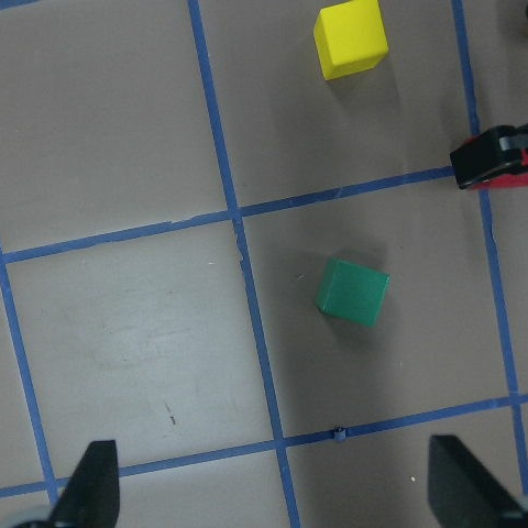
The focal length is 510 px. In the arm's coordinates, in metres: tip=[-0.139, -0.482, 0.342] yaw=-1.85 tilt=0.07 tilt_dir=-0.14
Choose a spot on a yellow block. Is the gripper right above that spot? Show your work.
Yellow block: at (350, 33)
Going straight down, the gripper lands at: (248, 307)
Error right in the image ≈ 0.089 m
Error up in the image ≈ 0.241 m
Image right, in the arm's axes = (cos(yaw), sin(yaw)) = (cos(-1.85), sin(-1.85)) = (-0.276, -0.961)
Image up, in the arm's axes = (-sin(yaw), cos(yaw)) = (0.961, -0.276)
Move = error right × image right + error up × image up = 0.089 × (-0.276, -0.961) + 0.241 × (0.961, -0.276) = (0.207, -0.152) m
Target = tip + move = (-0.139, -0.482) + (0.207, -0.152) = (0.068, -0.634) m
Distance to move = √(0.207² + (-0.152)²) = 0.257 m
Lined up (within 0.02 m)? 0.257 ≥ 0.02, so no
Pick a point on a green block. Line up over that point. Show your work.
Green block: at (352, 288)
Going straight down, the gripper lands at: (248, 307)
Error right in the image ≈ 0.091 m
Error up in the image ≈ 0.022 m
Image right, in the arm's axes = (cos(yaw), sin(yaw)) = (cos(-1.85), sin(-1.85)) = (-0.276, -0.961)
Image up, in the arm's axes = (-sin(yaw), cos(yaw)) = (0.961, -0.276)
Move = error right × image right + error up × image up = 0.091 × (-0.276, -0.961) + 0.022 × (0.961, -0.276) = (-0.004, -0.094) m
Target = tip + move = (-0.139, -0.482) + (-0.004, -0.094) = (-0.143, -0.576) m
Distance to move = √((-0.004)² + (-0.094)²) = 0.094 m
Already lined up (within 0.02 m)? 0.094 ≥ 0.02, so no
